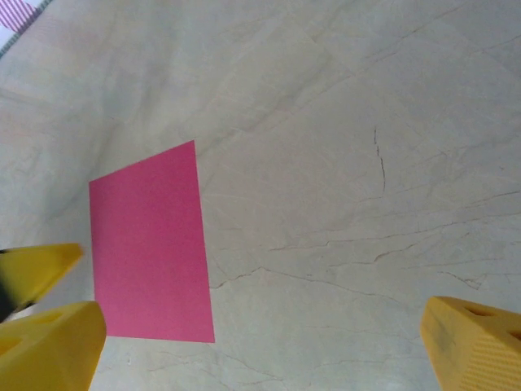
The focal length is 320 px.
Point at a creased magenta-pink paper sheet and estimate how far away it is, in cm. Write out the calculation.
Position in the image: (149, 254)
Edge pixels: (139, 162), (156, 338)
Size in the image = √((156 − 139)² + (338 − 162)²) = 177 px
Actual size ≈ 18.7 cm
Depth = focal length × actual size ÷ size in the image = 320 × 18.7 ÷ 177 = 33.8 cm
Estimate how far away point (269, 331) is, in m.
0.253
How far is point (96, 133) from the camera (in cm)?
41.0
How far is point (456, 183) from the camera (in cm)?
19.0
